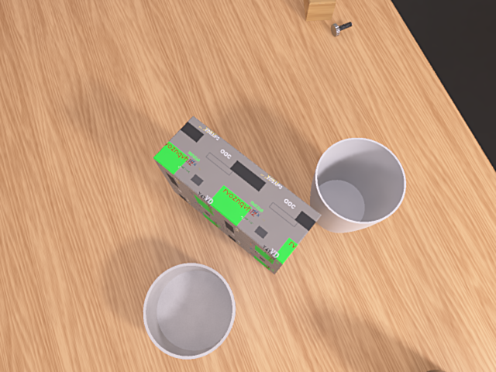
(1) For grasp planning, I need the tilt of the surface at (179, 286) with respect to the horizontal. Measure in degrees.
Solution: 0
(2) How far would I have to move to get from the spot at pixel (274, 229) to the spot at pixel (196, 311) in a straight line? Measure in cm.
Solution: 13.4
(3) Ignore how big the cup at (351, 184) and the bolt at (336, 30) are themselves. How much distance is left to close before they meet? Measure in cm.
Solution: 16.9
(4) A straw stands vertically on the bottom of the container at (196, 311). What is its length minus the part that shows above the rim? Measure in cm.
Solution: 4.0
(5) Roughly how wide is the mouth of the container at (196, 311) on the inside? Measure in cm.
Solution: 7.4
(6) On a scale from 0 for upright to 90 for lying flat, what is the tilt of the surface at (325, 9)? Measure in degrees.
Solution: 0
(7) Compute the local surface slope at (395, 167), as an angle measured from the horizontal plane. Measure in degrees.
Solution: 88
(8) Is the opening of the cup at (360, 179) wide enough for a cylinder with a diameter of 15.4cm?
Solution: No
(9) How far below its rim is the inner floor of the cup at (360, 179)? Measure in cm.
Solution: 8.7
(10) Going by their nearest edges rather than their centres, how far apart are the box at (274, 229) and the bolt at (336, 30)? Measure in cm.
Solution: 20.8
